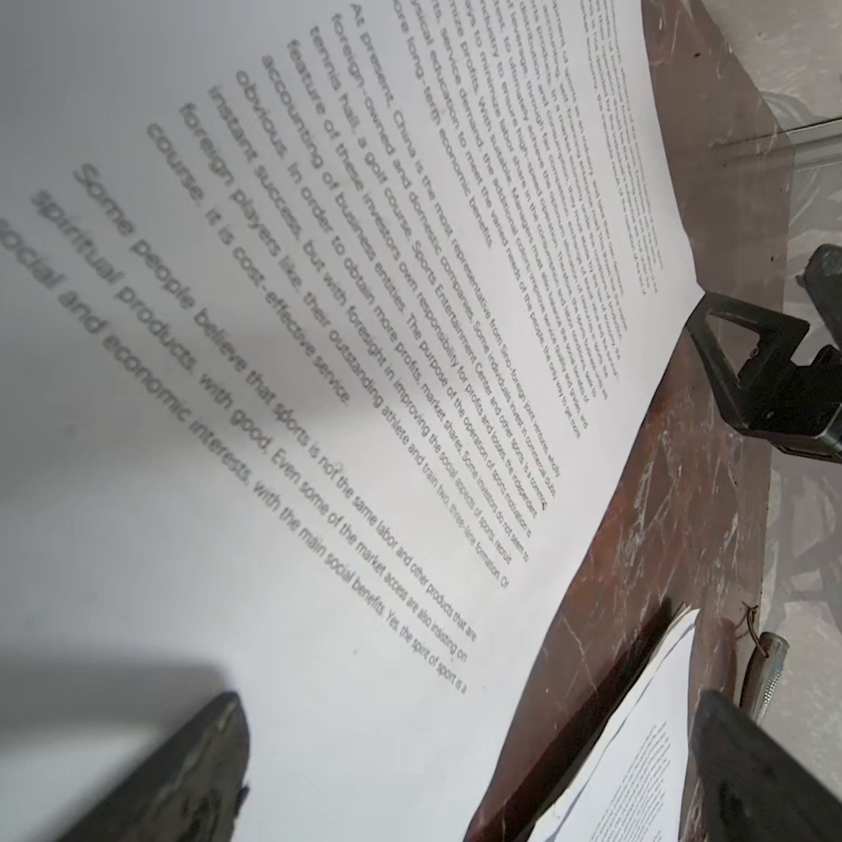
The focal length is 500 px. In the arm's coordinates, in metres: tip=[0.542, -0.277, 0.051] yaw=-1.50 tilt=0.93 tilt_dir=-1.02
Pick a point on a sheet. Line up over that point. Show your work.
Sheet: pixel (232, 288)
Where the gripper would land: (350, 661)
Offset right in the picture: about -0.026 m
Offset up in the picture: about 0.076 m
Picture right, in the arm's axes = (cos(yaw), sin(yaw)) = (cos(-1.50), sin(-1.50)) = (0.071, -0.997)
Picture up, in the arm's axes = (-sin(yaw), cos(yaw)) = (0.997, 0.071)
Move = offset right * picture right + offset up * picture up = -0.026 * (0.071, -0.997) + 0.076 * (0.997, 0.071) = (0.074, 0.031) m
New position = tip + move = (0.542, -0.277) + (0.074, 0.031) = (0.616, -0.246) m
Length of the move = sqrt(0.074^2 + 0.031^2) = 0.080 m
Lined up before the move (within 0.02 m)? 0.080 >= 0.02, so no
